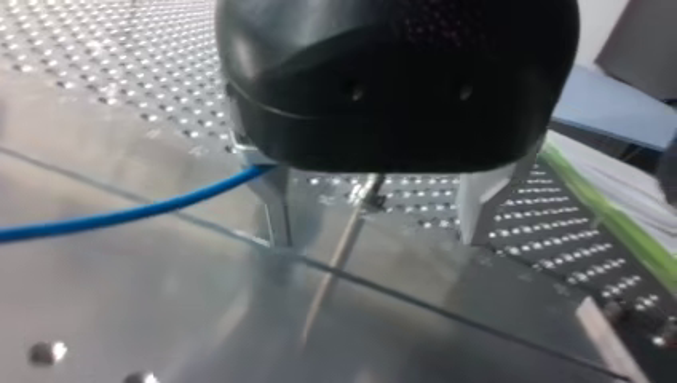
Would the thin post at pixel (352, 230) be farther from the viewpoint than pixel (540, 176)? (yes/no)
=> no
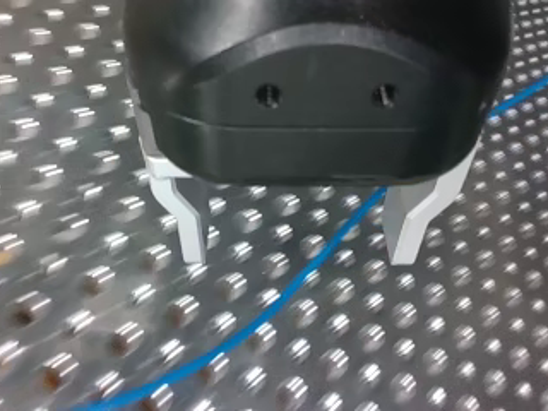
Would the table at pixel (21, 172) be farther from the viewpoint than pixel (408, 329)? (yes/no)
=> no
